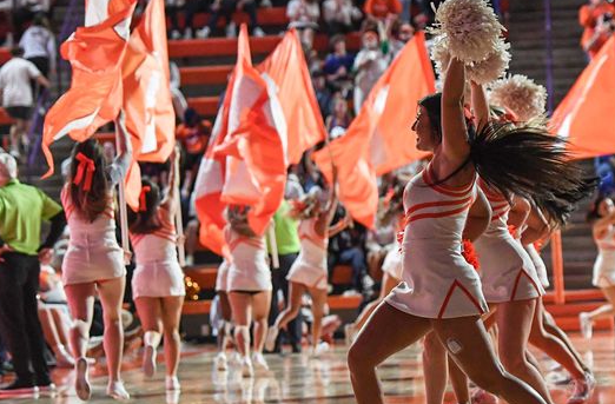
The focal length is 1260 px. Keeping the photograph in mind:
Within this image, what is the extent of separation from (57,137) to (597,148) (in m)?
5.22

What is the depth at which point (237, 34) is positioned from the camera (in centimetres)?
2084

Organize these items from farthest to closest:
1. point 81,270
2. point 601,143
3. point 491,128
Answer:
1. point 601,143
2. point 81,270
3. point 491,128

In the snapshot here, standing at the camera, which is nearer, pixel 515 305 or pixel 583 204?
pixel 515 305

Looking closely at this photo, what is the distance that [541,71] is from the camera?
19288 millimetres

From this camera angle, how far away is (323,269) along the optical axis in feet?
42.0

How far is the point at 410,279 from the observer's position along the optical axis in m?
5.36

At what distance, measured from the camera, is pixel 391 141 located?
41.1 feet

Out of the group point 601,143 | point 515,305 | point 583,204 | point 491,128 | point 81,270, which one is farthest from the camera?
point 583,204

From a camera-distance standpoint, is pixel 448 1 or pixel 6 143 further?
pixel 6 143

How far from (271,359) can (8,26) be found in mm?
10098

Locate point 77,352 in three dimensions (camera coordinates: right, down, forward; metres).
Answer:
(-1.61, 1.05, 8.83)

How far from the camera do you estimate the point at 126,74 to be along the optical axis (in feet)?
31.7

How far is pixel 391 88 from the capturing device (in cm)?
1256

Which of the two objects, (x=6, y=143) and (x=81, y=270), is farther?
(x=6, y=143)

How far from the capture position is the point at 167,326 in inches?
383

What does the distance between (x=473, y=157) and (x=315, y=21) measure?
597 inches

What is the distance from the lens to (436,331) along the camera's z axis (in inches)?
209

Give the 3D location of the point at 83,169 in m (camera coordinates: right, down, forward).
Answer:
(-1.55, -0.23, 8.76)

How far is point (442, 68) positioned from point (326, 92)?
12.6 metres

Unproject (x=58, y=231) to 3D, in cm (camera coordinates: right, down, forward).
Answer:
(-192, 23, 978)

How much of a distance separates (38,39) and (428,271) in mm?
15032

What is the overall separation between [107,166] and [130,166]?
0.76ft
